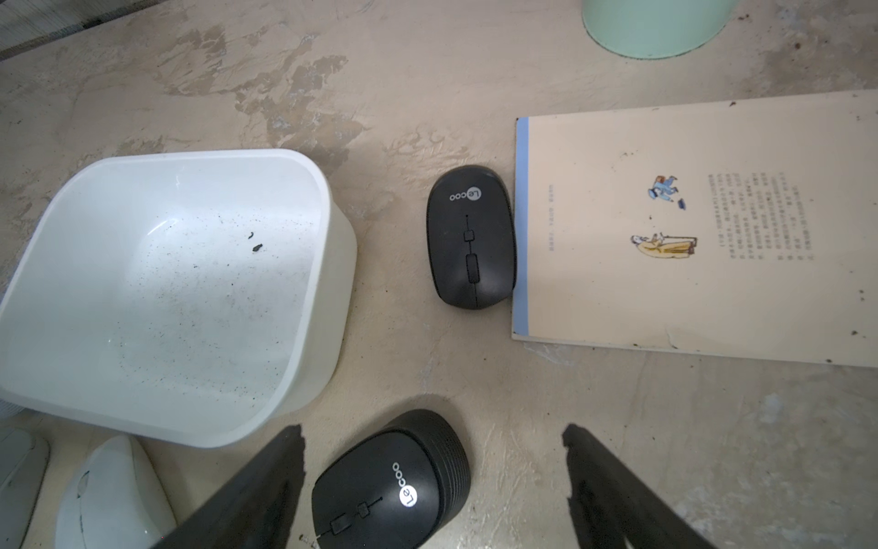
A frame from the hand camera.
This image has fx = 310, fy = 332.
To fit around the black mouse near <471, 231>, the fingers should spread 57 mm.
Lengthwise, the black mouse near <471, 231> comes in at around 91 mm.
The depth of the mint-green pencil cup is 223 mm.
